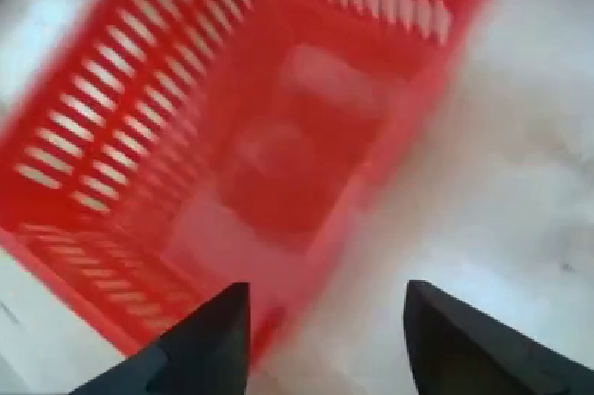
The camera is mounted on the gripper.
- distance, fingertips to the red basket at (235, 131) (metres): 0.113
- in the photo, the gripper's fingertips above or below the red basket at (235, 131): below
